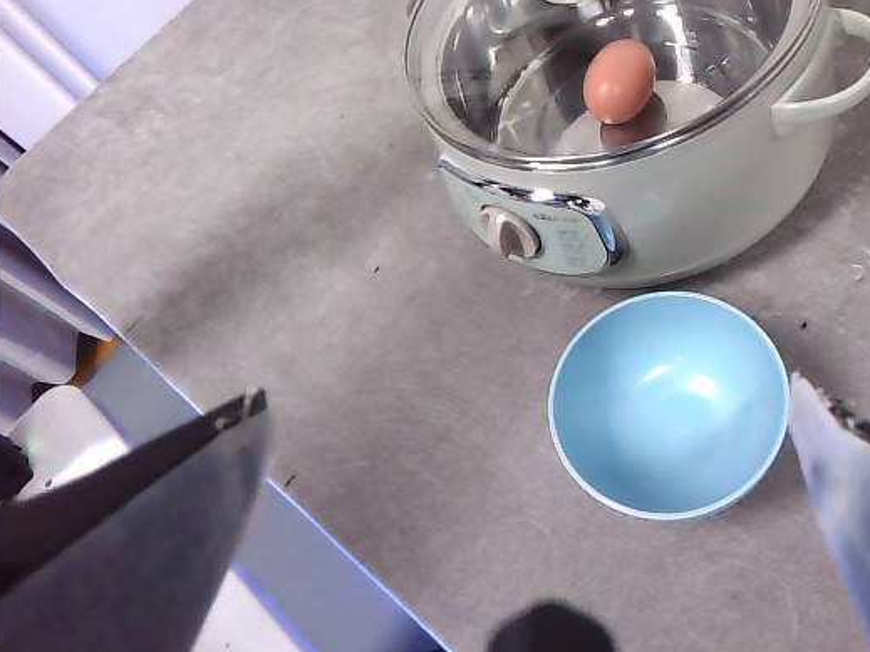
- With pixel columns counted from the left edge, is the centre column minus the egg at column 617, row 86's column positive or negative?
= negative
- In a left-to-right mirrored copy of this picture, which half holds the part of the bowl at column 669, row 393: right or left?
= left
